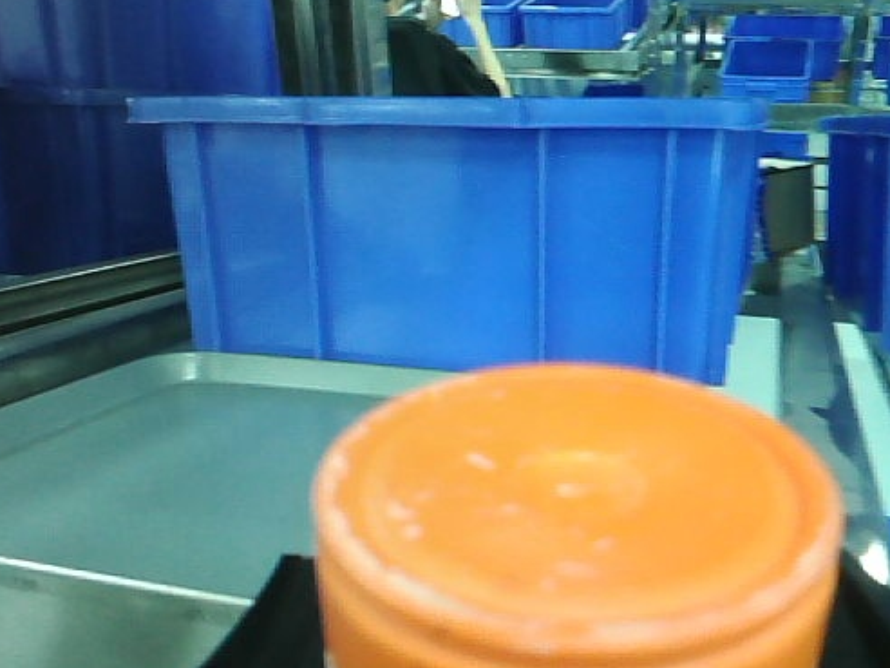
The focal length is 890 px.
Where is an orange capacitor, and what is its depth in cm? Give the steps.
Position in the image: (577, 562)
Edge pixels: (321, 597), (834, 597)
Size in the image = 834 − 321 = 513 px
True size ≈ 4.6 cm
Depth = focal length × true size ÷ size in the image = 890 × 4.6 ÷ 513 = 8.0 cm
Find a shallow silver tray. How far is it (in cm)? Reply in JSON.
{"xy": [136, 471], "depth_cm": 41.3}
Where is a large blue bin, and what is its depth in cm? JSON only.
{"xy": [451, 234], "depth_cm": 49.9}
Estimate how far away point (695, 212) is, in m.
0.465
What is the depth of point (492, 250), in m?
0.496
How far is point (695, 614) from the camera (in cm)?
6.9
